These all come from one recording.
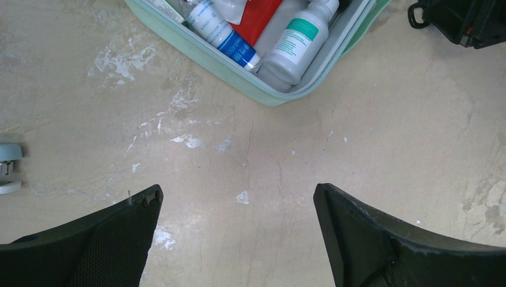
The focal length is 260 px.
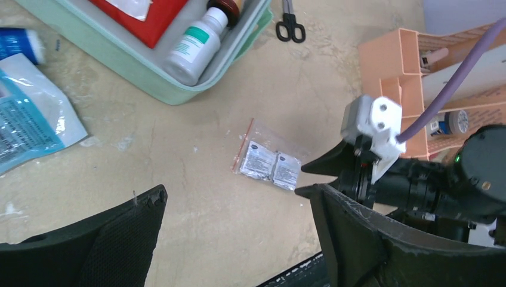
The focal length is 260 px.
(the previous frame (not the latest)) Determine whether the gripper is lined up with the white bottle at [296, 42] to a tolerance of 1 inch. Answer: No.
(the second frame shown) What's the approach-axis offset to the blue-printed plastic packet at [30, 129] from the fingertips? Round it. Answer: Approx. 4 inches.
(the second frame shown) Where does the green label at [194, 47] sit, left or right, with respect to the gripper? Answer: Left.
